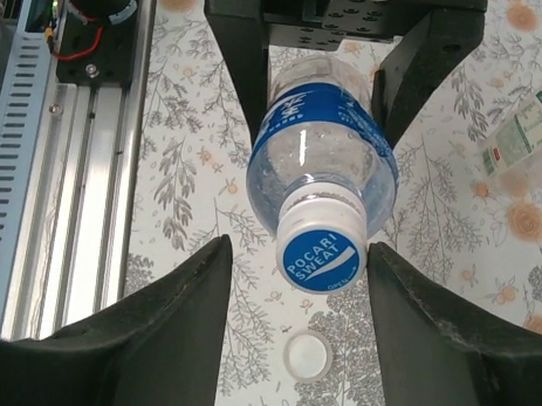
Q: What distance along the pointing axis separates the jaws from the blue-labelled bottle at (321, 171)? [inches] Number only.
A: 1.3
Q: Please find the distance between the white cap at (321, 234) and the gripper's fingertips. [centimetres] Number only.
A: 1.2
